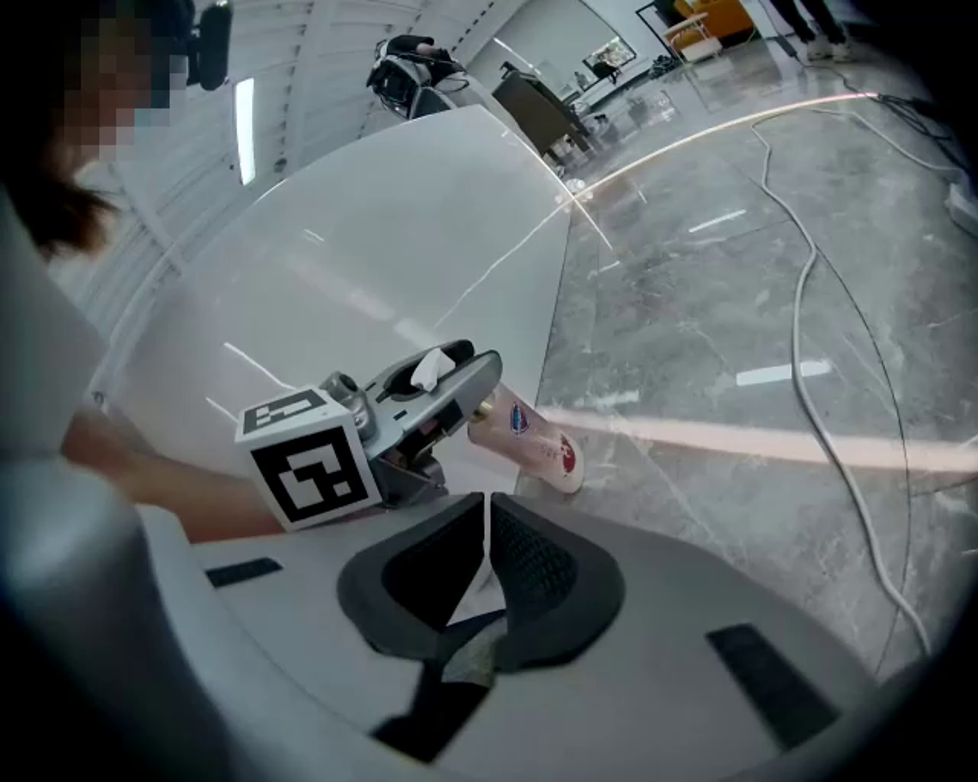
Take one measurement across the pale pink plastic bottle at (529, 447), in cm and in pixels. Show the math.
True size ≈ 6.1 cm
Edge pixels: (517, 463), (549, 422)
Apparent size = sqrt((549 - 517)^2 + (463 - 422)^2) = 52 px
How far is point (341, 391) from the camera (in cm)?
15.5
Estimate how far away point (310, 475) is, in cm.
10.3
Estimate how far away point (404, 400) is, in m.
0.168
